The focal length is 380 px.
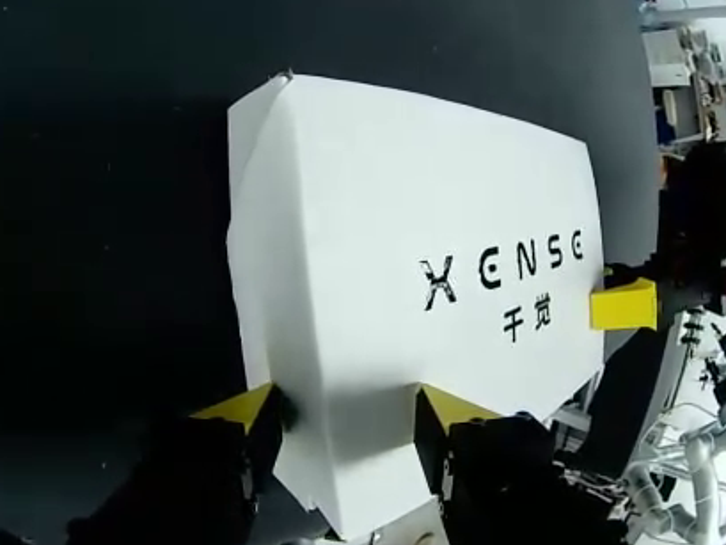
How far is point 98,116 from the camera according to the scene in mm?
91

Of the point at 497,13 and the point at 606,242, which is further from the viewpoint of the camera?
the point at 606,242

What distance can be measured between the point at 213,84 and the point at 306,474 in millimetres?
137

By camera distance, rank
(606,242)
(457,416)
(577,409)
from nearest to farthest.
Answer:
(457,416), (606,242), (577,409)

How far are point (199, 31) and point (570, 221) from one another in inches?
7.87

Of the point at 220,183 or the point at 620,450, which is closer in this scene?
the point at 220,183

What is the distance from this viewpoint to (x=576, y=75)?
0.852 feet

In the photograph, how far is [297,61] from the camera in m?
0.127

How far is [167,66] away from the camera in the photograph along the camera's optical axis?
0.101 meters

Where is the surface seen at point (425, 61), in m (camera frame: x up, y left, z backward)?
(0.103, -0.032, -0.162)

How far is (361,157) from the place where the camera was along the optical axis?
0.340ft

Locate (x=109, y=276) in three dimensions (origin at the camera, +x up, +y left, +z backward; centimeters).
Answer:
(-0.2, 8.2, -10.2)

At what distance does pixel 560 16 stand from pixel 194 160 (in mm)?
326

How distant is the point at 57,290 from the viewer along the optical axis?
0.301 feet

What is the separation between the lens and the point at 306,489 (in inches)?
4.49

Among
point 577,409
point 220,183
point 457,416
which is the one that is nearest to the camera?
point 457,416

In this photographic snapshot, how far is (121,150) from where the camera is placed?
0.322 feet

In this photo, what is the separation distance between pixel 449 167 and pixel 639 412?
1257mm

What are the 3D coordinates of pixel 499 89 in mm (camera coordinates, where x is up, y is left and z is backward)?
(109, -84, -197)

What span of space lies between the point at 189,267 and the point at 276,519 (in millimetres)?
129

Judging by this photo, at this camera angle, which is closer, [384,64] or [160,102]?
[160,102]

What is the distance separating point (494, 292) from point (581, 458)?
1374 millimetres

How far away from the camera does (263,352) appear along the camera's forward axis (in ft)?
0.390
